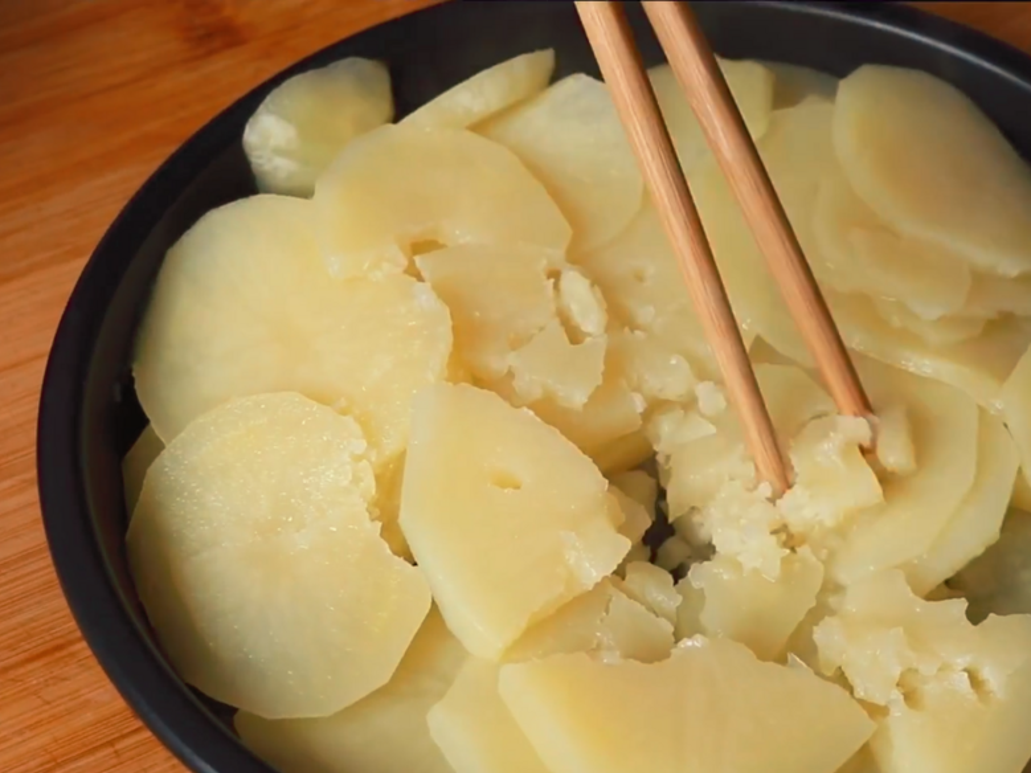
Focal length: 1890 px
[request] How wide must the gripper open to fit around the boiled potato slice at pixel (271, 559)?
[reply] approximately 58mm
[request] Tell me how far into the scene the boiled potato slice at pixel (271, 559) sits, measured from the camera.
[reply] approximately 339mm
